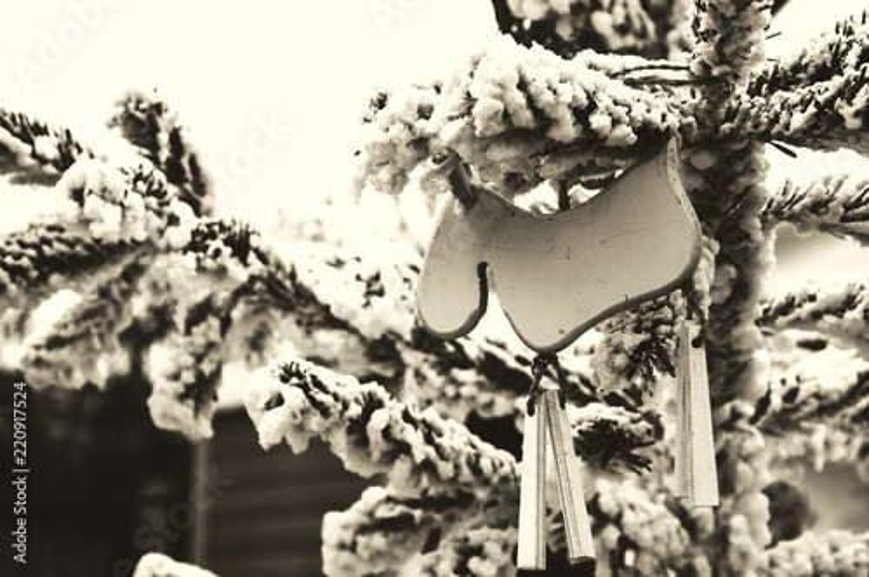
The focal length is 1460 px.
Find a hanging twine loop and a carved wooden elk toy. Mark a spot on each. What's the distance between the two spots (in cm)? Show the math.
Hanging twine loop: at (541, 372), depth ≈ 45.5 cm
Carved wooden elk toy: at (563, 308), depth ≈ 42.9 cm
Gap in the image plane ≈ 2.1 cm
Depth gap = 45.5 - 42.9 = 2.6 cm
Straight-line distance = sqrt(gap in the image plane^2 + depth gap^2) = sqrt(2.1^2 + 2.6^2) = 3.3 cm
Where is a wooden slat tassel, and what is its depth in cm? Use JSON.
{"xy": [696, 423], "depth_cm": 42.3}
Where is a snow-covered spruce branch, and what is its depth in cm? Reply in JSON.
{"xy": [510, 122], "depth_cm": 37.1}
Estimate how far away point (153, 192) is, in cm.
52.5
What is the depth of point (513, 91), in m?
0.366
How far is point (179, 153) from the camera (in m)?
0.554
